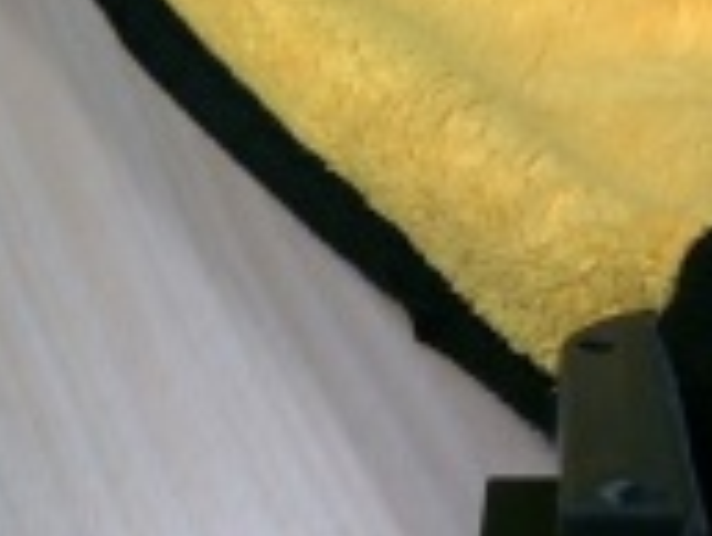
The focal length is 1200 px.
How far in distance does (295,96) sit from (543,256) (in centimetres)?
5.4

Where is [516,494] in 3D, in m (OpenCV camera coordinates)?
(0.012, 0.017, 0.089)

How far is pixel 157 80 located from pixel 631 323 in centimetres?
11.2

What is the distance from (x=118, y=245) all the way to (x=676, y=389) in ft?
0.393

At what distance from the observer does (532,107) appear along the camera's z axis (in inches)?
6.64

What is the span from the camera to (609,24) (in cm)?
18.1

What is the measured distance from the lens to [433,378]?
161mm

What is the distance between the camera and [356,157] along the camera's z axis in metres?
0.169

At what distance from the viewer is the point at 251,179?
19.0cm

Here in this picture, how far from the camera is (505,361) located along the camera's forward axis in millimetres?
147

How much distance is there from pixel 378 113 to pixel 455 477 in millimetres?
52

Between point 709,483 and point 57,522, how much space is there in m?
0.104

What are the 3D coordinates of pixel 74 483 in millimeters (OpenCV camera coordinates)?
(-37, 29, 170)

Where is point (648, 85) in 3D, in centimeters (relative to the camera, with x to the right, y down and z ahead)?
(4.2, -2.6, 17.0)

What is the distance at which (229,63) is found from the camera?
185 mm

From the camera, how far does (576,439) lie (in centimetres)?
8.2

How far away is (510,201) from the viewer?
14.7cm
